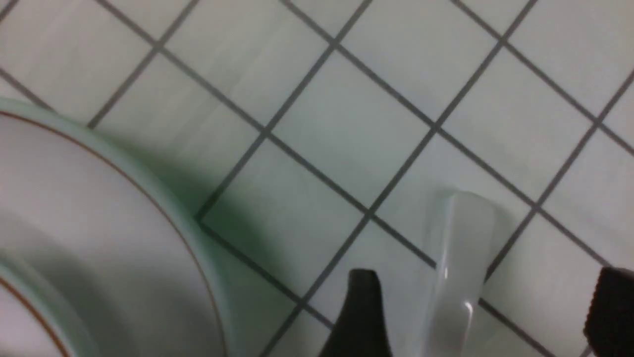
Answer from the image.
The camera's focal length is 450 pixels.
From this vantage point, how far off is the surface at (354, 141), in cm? I'd say 16.3 cm.
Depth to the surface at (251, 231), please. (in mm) Looks like 161 mm.
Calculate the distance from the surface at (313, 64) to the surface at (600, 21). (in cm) About 10.9 cm apart.
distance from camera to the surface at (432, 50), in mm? 165 mm.
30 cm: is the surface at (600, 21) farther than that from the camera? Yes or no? no
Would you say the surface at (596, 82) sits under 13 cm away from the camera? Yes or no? no
